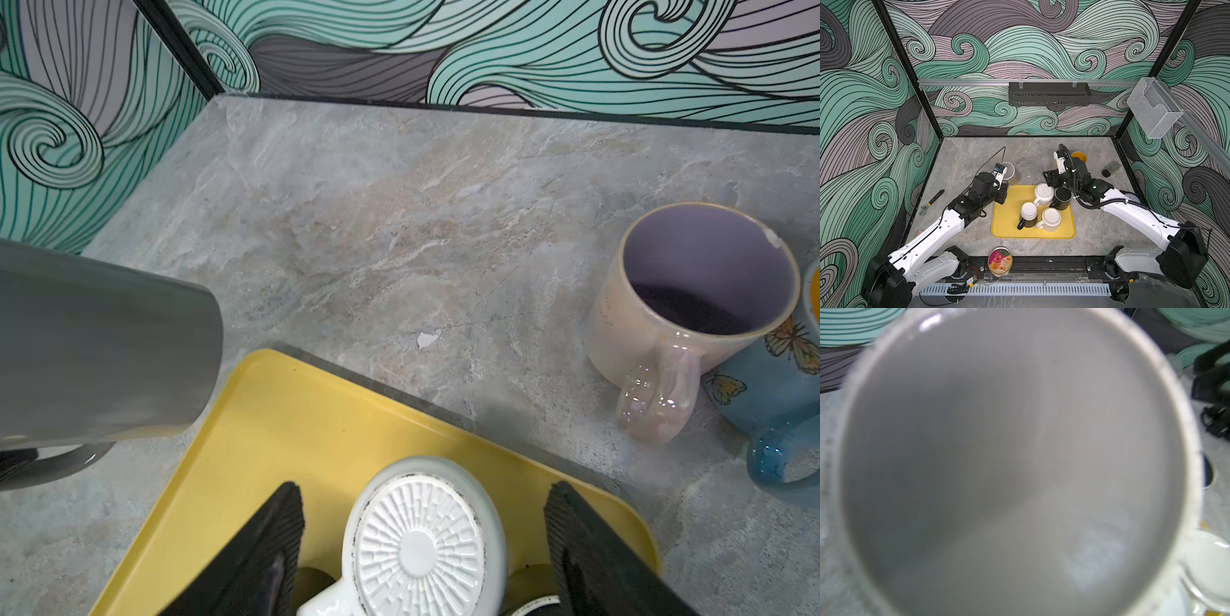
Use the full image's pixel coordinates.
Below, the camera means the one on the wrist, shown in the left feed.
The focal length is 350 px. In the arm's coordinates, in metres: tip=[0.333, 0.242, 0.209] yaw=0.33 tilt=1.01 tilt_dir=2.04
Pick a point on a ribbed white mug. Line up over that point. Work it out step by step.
Ribbed white mug: pixel (418, 550)
Spot straight below the gripper: (460, 509)
Offset right in the image ≈ -0.024 m
Offset up in the image ≈ -0.018 m
Image right, in the arm's axes = (cos(yaw), sin(yaw)) = (cos(0.33), sin(0.33)) = (0.946, 0.324)
Image up, in the arm's axes = (-sin(yaw), cos(yaw)) = (-0.324, 0.946)
Move = offset right × image right + offset up × image up = -0.024 × (0.946, 0.324) + (-0.018) × (-0.324, 0.946) = (-0.017, -0.025) m
Target = tip + move = (0.333, 0.242) + (-0.017, -0.025) = (0.316, 0.217) m
Length of the move = √((-0.017)² + (-0.025)²) = 0.030 m
Lined up to begin with (within 0.02 m)? 0.030 ≥ 0.02, so no
